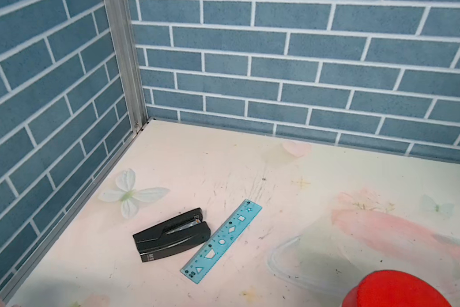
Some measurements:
Query: What is the maximum extent of the black stapler near column 181, row 233?
Result: 9.6 cm.
Query: width of the black stapler near column 181, row 233?
Result: 4.3 cm.
Query: So how far away from us is the blue ruler near column 222, row 239 in this picture?
Result: 41.7 cm.
Query: What depth does the camera see the black stapler near column 181, row 233 at?
Result: 39.9 cm.
